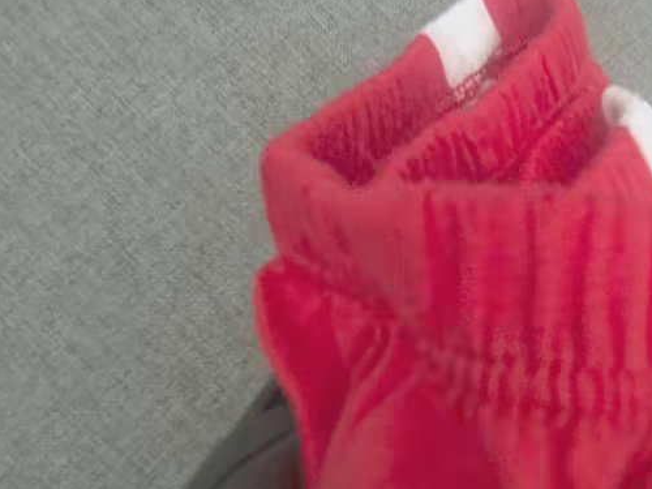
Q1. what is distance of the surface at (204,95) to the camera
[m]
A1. Around 0.156 m.

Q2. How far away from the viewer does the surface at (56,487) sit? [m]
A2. Around 0.143 m.

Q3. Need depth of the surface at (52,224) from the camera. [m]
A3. Around 0.152 m.

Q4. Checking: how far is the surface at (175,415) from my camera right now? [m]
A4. Around 0.143 m.

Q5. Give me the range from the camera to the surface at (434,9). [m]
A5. Around 0.160 m.

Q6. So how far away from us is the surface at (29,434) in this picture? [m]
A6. Around 0.145 m.

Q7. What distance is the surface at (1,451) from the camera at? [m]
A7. Around 0.145 m.

